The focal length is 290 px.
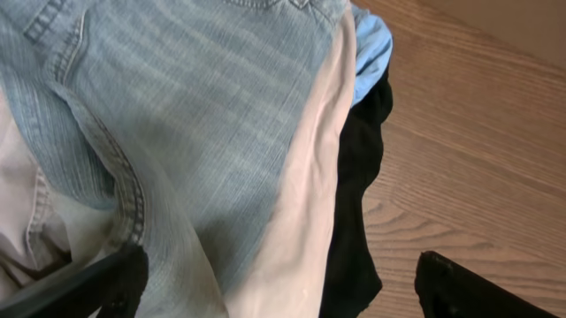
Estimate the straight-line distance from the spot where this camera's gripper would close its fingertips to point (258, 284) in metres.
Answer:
0.148

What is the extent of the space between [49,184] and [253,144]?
14.0 cm

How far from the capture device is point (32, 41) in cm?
21.5

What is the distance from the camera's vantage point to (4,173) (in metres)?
0.189

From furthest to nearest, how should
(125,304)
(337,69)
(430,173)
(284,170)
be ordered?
(430,173)
(337,69)
(284,170)
(125,304)

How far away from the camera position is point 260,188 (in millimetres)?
232

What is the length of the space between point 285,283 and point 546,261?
1.098 ft

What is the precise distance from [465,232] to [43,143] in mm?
406

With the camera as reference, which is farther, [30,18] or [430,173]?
[430,173]

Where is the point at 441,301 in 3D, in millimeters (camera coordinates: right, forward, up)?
(45, 82, -41)

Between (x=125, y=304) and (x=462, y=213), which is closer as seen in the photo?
(x=125, y=304)

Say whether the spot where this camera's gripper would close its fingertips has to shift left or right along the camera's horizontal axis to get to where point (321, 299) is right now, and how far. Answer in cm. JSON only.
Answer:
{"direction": "right", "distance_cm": 3.5}

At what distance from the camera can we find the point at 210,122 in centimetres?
22.6

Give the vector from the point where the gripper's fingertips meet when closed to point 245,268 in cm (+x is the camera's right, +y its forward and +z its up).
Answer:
(-2.9, 12.7, -5.0)

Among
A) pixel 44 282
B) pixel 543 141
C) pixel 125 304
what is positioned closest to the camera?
pixel 125 304

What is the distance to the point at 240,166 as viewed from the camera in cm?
22.9

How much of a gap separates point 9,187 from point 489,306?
25.9cm

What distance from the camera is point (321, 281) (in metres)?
0.249

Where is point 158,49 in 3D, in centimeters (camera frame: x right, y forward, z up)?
(-10.0, 22.8, 8.9)

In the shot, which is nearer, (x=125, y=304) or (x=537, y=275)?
(x=125, y=304)

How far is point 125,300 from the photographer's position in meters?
0.083

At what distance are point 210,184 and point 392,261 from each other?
21.3 cm

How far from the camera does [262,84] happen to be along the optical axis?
0.237m

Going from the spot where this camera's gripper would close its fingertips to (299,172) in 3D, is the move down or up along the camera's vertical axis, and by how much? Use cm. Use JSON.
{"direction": "up", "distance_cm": 2.3}

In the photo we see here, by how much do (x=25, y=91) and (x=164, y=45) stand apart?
103 millimetres

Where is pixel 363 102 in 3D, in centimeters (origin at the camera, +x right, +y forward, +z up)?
(8.1, 29.3, 5.8)

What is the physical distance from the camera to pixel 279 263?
23.1 centimetres
